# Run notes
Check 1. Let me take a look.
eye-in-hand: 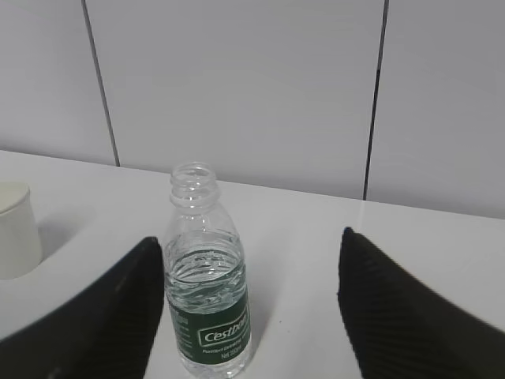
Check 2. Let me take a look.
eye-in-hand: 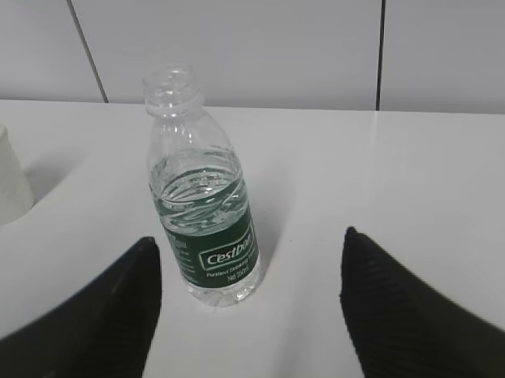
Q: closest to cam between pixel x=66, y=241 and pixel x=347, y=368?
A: Pixel x=347, y=368.
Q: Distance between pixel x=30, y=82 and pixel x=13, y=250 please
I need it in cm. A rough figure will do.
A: 40 cm.
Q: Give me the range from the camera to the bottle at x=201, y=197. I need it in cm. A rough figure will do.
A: 24 cm.
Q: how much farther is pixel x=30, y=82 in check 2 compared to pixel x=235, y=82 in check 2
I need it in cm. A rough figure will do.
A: 13 cm.
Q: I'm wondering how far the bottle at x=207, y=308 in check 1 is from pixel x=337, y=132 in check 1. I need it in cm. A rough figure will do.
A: 32 cm.
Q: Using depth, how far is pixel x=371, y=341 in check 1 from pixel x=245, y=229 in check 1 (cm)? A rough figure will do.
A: 39 cm.
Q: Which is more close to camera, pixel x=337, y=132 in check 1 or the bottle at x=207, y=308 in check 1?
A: The bottle at x=207, y=308 in check 1.
